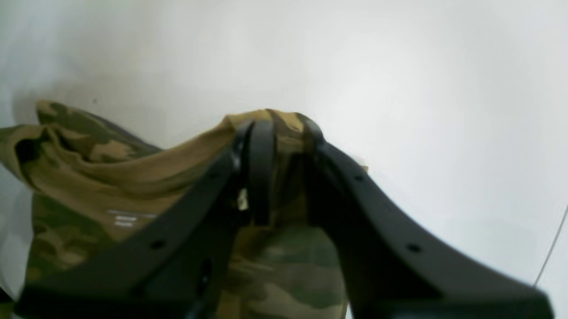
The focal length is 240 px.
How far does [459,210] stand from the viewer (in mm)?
143

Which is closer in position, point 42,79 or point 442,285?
point 442,285

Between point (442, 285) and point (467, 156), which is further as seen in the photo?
point (467, 156)

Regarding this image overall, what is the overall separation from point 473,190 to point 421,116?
0.05m

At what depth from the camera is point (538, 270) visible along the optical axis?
0.14 meters

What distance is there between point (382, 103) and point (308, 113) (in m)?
0.04

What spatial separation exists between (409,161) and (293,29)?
0.352 ft

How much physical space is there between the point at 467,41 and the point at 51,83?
289 millimetres

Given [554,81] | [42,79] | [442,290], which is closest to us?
[442,290]

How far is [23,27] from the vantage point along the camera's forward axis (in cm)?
18.9

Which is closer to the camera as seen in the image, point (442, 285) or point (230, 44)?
point (442, 285)

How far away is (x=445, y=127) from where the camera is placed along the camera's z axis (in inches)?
5.49

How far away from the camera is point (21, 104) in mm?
196

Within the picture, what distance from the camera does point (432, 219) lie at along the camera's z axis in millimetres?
146

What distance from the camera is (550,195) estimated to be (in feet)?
0.44

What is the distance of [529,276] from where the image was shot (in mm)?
139

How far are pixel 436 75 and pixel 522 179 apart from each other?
0.247ft

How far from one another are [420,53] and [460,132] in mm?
51

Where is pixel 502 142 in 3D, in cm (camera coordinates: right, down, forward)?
(12.2, -1.0, 13.5)

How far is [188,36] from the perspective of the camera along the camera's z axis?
163mm

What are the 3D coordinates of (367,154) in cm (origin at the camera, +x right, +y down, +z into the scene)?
(5.1, -0.3, 14.9)

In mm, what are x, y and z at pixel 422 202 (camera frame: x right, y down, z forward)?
(83, 26, 146)

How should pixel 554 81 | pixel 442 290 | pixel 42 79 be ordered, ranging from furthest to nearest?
pixel 42 79
pixel 554 81
pixel 442 290
